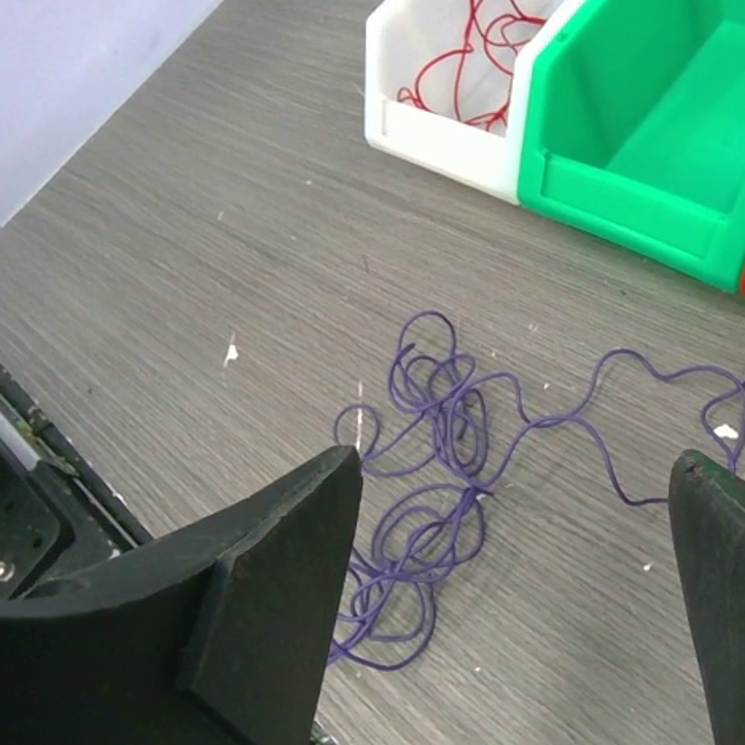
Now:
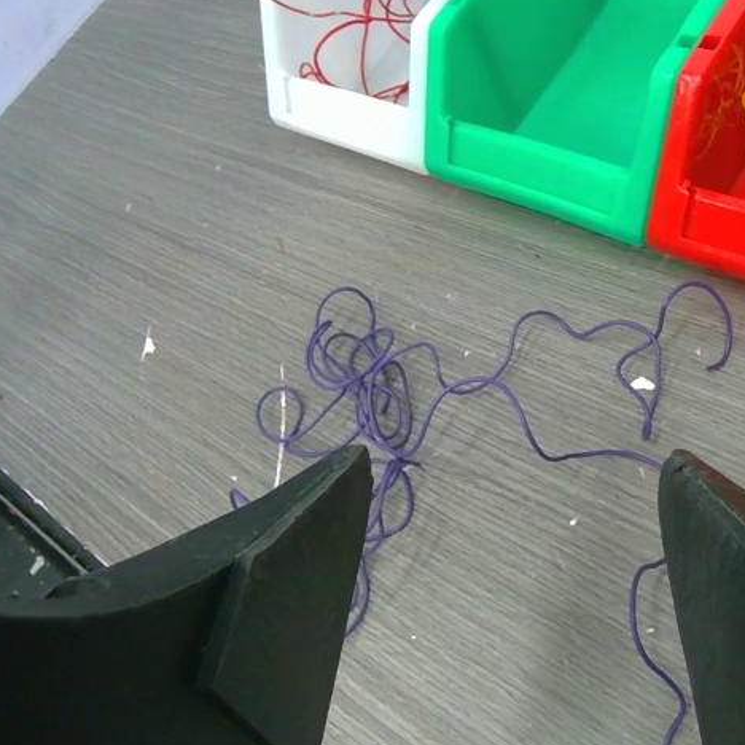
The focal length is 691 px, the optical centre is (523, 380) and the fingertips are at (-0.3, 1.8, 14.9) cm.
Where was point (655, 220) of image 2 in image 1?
out of view
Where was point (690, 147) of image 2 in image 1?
out of view
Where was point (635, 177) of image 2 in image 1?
[735, 224]
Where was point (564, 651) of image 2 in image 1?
[631, 700]
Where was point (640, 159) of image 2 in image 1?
[742, 207]
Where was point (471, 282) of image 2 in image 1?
[555, 314]
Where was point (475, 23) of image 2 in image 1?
[578, 59]
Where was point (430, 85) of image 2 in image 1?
[529, 118]
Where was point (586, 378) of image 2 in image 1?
[668, 421]
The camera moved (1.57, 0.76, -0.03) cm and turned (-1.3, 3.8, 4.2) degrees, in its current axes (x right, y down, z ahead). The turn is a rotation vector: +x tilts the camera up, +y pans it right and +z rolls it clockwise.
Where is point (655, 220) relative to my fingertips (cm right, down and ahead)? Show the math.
Same point in image 1: out of view, so can't triangulate
Depth by eye ~ 27.3 cm
Right of the camera = (x - centre x) * depth / focal length = (655 - 523) * 27.3 / 691 = 5.2 cm
Down from the camera = (y - centre y) * depth / focal length = (220 - 380) * 27.3 / 691 = -6.3 cm
Offset = (right, down, depth) - fingertips = (5.2, -6.3, 27.3) - (-0.3, 1.8, 14.9) = (5.5, -8.1, 12.4) cm
If I closed now, would that point be between the fingertips? no
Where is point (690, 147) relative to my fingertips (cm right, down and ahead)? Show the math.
Same point in image 1: out of view, so can't triangulate
Depth by eye ~ 25.6 cm
Right of the camera = (x - centre x) * depth / focal length = (690 - 523) * 25.6 / 691 = 6.2 cm
Down from the camera = (y - centre y) * depth / focal length = (147 - 380) * 25.6 / 691 = -8.6 cm
Offset = (right, down, depth) - fingertips = (6.2, -8.6, 25.6) - (-0.3, 1.8, 14.9) = (6.5, -10.4, 10.7) cm
If I closed now, would that point be between the fingertips? no
